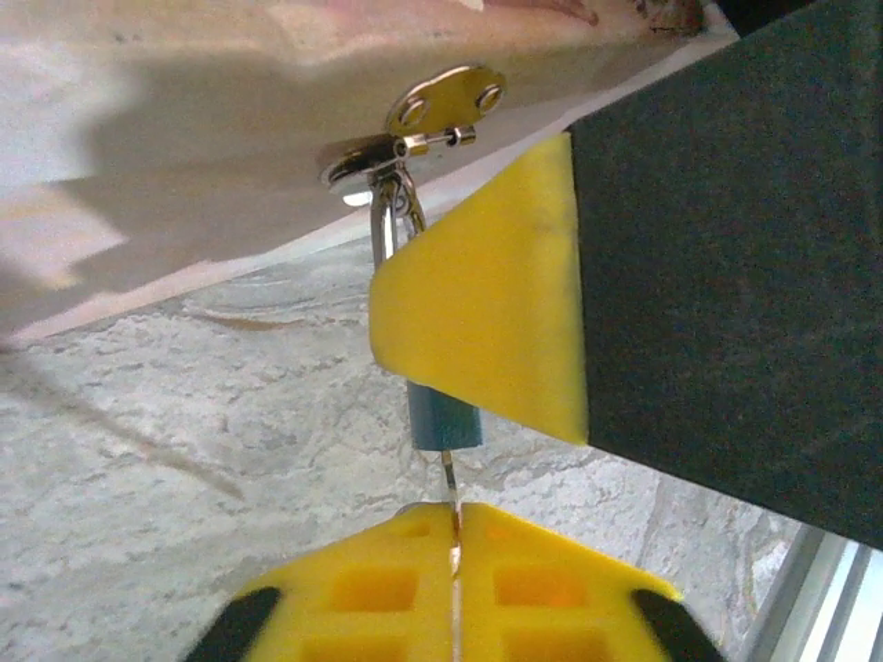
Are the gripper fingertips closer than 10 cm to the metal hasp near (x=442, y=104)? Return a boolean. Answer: true
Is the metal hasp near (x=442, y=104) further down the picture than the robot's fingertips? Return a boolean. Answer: false
